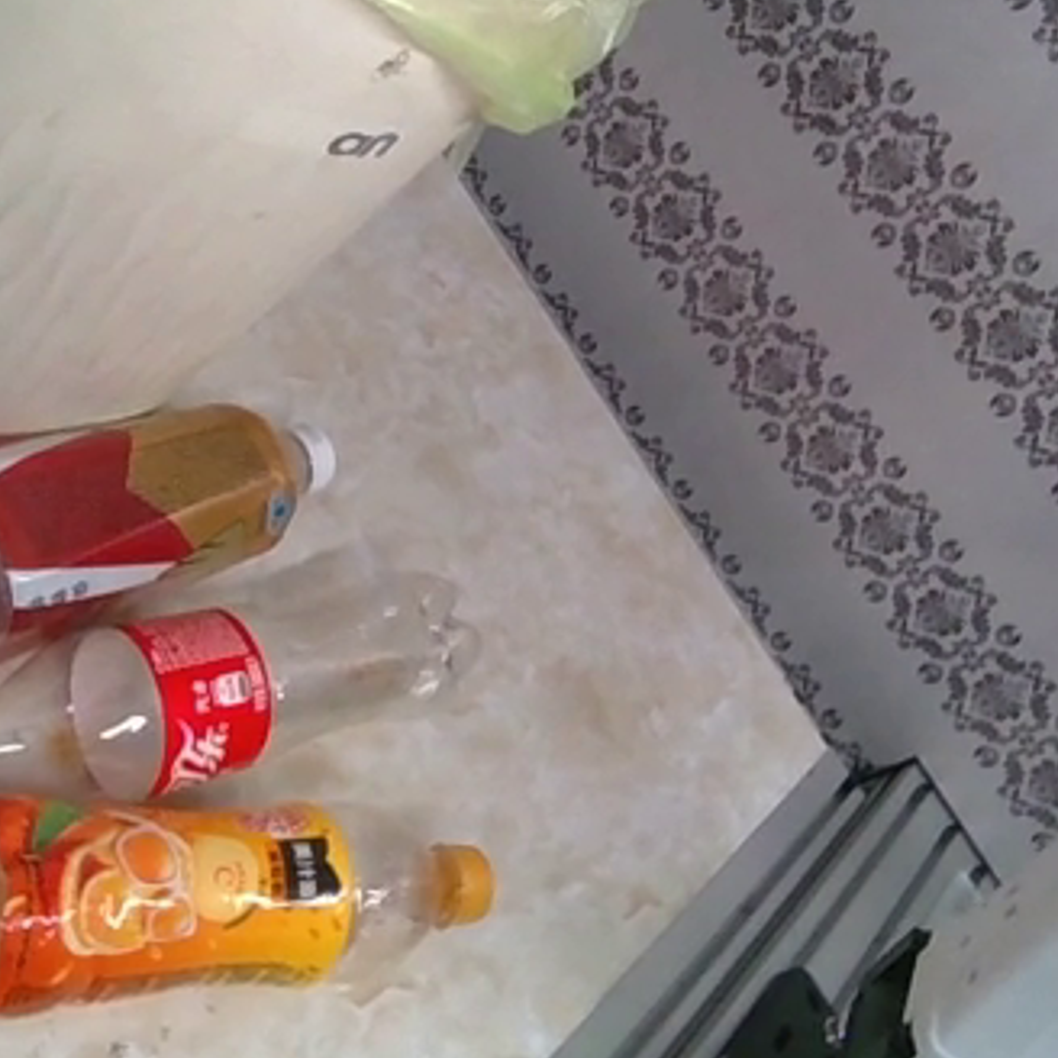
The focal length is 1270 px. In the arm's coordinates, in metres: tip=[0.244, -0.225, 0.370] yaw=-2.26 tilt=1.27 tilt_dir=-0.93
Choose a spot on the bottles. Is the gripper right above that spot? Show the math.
Bottles: pixel (172, 704)
Spot straight below the gripper: below the picture
Offset right in the picture ≈ 0.099 m
Offset up in the picture ≈ 0.179 m
Picture right, in the arm's axes = (cos(yaw), sin(yaw)) = (cos(-2.26), sin(-2.26)) = (-0.636, -0.772)
Picture up, in the arm's axes = (-sin(yaw), cos(yaw)) = (0.772, -0.636)
Move = offset right * picture right + offset up * picture up = 0.099 * (-0.636, -0.772) + 0.179 * (0.772, -0.636) = (0.075, -0.190) m
Goal = tip + move = (0.244, -0.225) + (0.075, -0.190) = (0.319, -0.415) m
Distance to move = sqrt(0.075^2 + (-0.190)^2) = 0.204 m
Lined up (within 0.02 m)? 0.204 >= 0.02, so no
